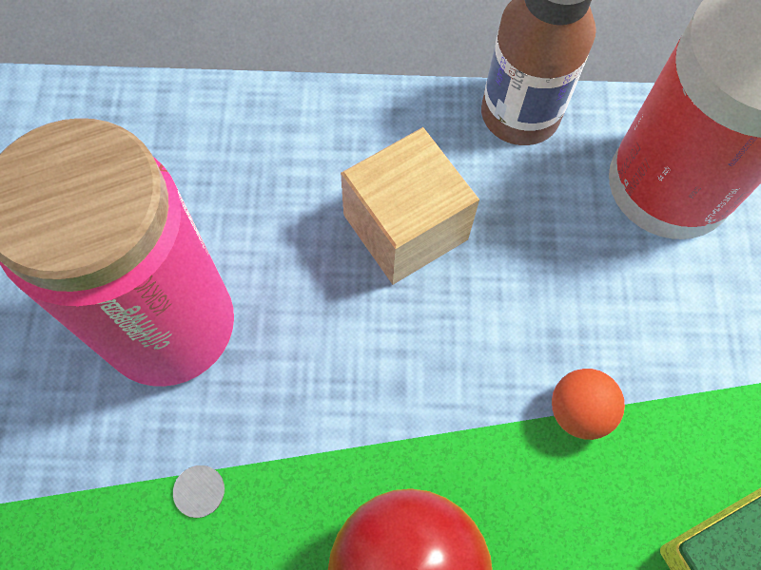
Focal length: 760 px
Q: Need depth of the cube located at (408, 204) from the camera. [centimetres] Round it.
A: 35cm.
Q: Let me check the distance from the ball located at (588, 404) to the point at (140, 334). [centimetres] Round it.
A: 19cm.
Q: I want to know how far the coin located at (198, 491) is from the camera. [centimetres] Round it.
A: 35cm.
